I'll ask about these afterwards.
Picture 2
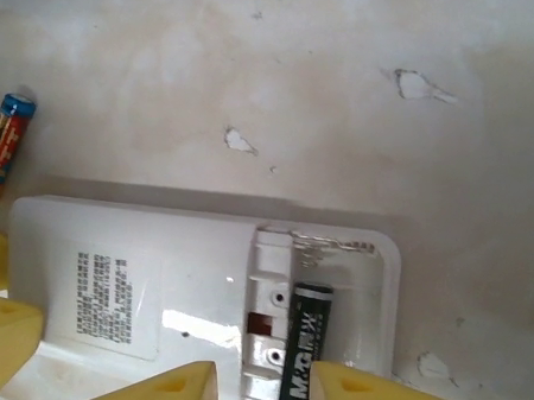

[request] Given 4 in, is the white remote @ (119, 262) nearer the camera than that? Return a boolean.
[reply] false
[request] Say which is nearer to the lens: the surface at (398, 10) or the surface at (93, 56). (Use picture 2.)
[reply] surface at (398, 10)
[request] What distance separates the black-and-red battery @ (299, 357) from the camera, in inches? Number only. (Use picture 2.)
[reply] 5
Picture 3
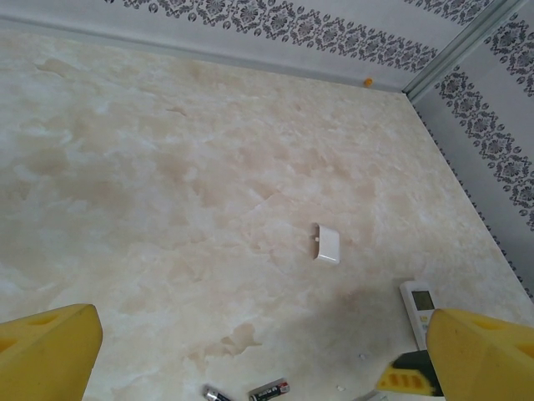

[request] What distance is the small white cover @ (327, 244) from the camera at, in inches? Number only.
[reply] 18
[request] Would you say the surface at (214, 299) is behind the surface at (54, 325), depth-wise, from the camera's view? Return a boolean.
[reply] true
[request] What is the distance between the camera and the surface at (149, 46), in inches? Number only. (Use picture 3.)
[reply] 20
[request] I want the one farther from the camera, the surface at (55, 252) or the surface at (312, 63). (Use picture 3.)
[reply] surface at (312, 63)
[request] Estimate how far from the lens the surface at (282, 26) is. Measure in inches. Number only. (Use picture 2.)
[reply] 5
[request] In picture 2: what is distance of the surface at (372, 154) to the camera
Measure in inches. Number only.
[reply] 5
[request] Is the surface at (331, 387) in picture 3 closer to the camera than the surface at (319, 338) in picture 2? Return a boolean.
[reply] false
